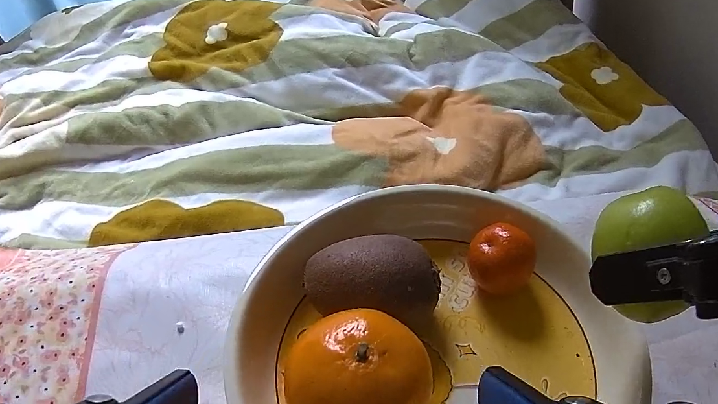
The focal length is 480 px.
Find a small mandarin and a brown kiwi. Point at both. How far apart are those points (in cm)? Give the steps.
Small mandarin: pixel (501, 258), depth ≈ 23.6 cm
Brown kiwi: pixel (370, 272), depth ≈ 22.4 cm
Gap in the image plane ≈ 6.9 cm
Depth gap = 23.6 − 22.4 = 1.2 cm
Straight-line distance = √(gap in the image plane² + depth gap²) = √(6.9² + 1.2²) = 7.0 cm
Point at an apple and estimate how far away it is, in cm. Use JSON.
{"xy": [647, 224], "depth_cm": 15.0}
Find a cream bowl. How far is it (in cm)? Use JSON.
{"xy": [255, 308], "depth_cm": 22.7}
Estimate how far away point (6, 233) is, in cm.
58.9
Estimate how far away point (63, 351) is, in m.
0.249
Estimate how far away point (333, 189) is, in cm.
57.5
